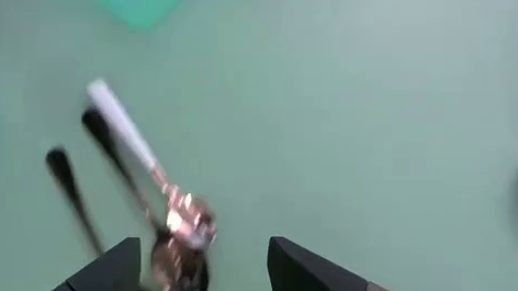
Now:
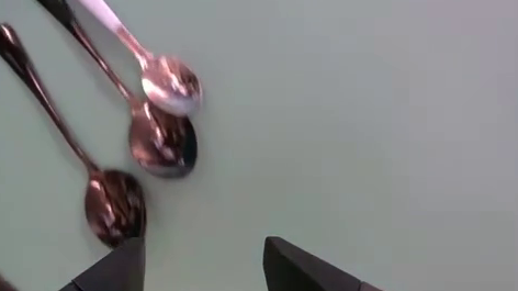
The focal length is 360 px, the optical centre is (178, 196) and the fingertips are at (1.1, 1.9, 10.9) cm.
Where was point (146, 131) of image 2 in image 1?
[168, 258]
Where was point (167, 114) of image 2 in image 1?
[186, 247]
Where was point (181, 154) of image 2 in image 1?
[196, 287]
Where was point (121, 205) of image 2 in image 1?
out of view
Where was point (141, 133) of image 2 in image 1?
[164, 260]
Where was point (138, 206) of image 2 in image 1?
out of view
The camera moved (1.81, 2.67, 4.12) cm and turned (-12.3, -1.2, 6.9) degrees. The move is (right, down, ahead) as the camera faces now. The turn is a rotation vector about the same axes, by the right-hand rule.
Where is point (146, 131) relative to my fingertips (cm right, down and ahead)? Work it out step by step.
Same point in image 1: (168, 258)
Lens distortion: small
Corrected for the turn = (168, 258) rotated by (12.3, 1.2, -6.9) degrees = (178, 181)
Disparity in y = 181 - 131 = 50 px
Pixels from centre = 181 - 196 = -15 px
Depth = (focal length * move down - pixels from centre * move ahead) / disparity = (360 * 2.67 - (-15) * 4.12) / 50 = (961.2 - (-61.8)) / 50 = 1023 / 50 = 20.5 cm
Right of the camera = (x - centre x) * depth / focal length = (146 - 178) * 20.5 / 360 = -1.8 cm
Down from the camera = (y - centre y) * depth / focal length = (131 - 196) * 20.5 / 360 = -3.7 cm
From the fingertips = (right, down, depth) - fingertips = (-1.8, -3.7, 20.5) - (1.1, 1.9, 10.9) = (-2.9, -5.6, 9.6) cm
Would closing now pinch that exact spot? no
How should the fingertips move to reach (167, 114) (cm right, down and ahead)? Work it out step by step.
Same point in image 1: (186, 247)
Lens distortion: small
Corrected for the turn = (186, 247) rotated by (12.3, 1.2, -6.9) degrees = (195, 168)
Disparity in y = 168 - 114 = 54 px
Pixels from centre = 168 - 196 = -28 px
Depth = (focal length * move down - pixels from centre * move ahead) / disparity = (360 * 2.67 - (-28) * 4.12) / 54 = (961.2 - (-115.36)) / 54 = 1076.56 / 54 = 19.9 cm
Right of the camera = (x - centre x) * depth / focal length = (167 - 178) * 19.9 / 360 = -0.6 cm
Down from the camera = (y - centre y) * depth / focal length = (114 - 196) * 19.9 / 360 = -4.5 cm
From the fingertips = (right, down, depth) - fingertips = (-0.6, -4.5, 19.9) - (1.1, 1.9, 10.9) = (-1.7, -6.4, 9.0) cm
Would closing now pinch that exact spot? no
